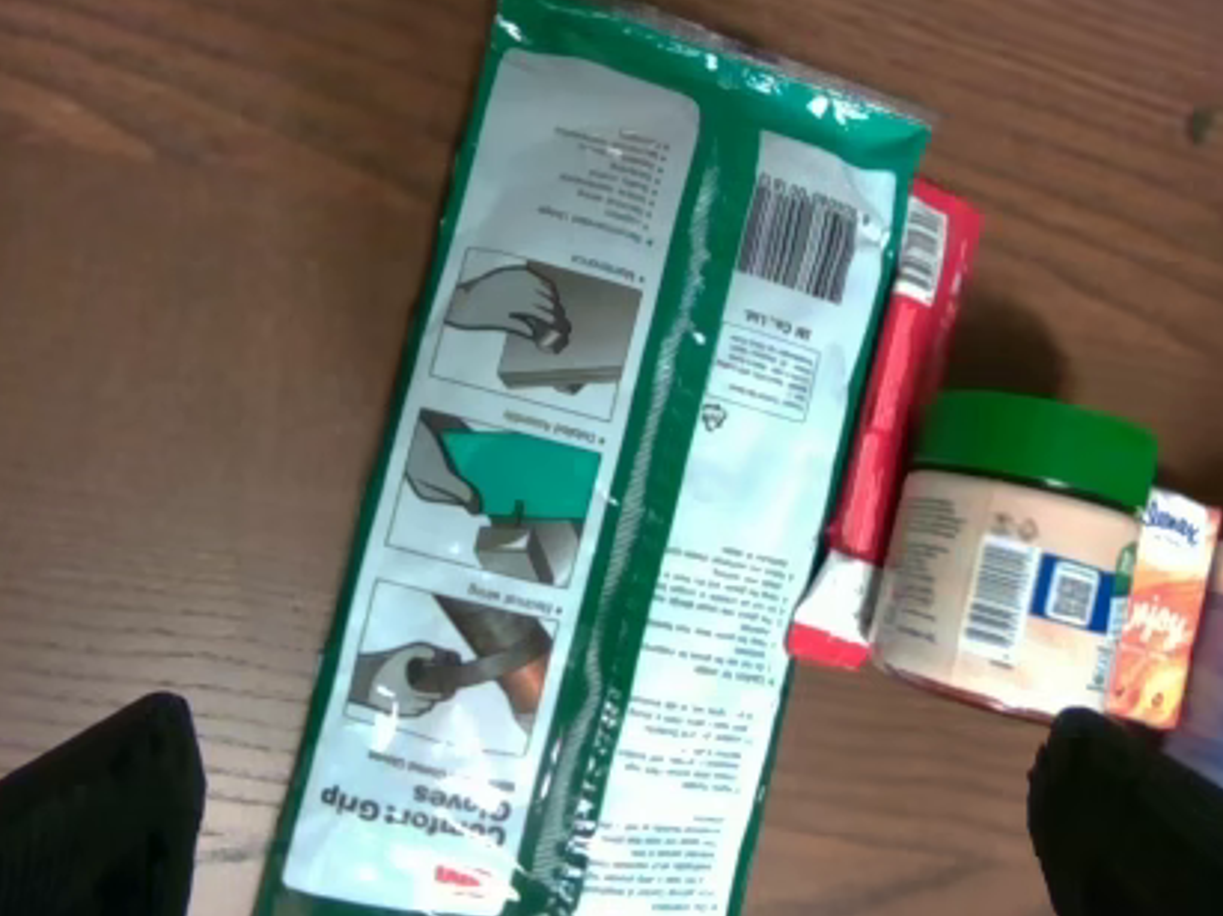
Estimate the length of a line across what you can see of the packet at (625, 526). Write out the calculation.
Physical span ≈ 13.0 cm
Edge pixels: (380, 461), (809, 575)
Span in the image = √((809 - 380)² + (575 - 461)²) = 444 px
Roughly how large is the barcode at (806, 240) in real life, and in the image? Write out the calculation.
Physical span ≈ 3.5 cm
Edge pixels: (747, 221), (852, 256)
Span in the image = √((852 - 747)² + (256 - 221)²) = 111 px
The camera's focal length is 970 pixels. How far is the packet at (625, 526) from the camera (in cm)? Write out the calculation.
Distance from the camera = focal length · physical span / span in the image = 970 · 13.0 / 444 = 28.4 cm
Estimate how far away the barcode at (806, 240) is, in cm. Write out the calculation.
Distance from the camera = focal length · physical span / span in the image = 970 · 3.5 / 111 = 30.6 cm
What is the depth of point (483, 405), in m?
0.264
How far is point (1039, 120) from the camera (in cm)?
33.0
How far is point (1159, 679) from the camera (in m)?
0.298
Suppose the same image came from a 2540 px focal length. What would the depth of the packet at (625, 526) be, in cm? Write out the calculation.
Distance from the camera = focal length · physical span / span in the image = 2540 · 13.0 / 444 = 74.4 cm
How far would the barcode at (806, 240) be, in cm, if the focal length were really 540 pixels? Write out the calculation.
Distance from the camera = focal length · physical span / span in the image = 540 · 3.5 / 111 = 17.0 cm
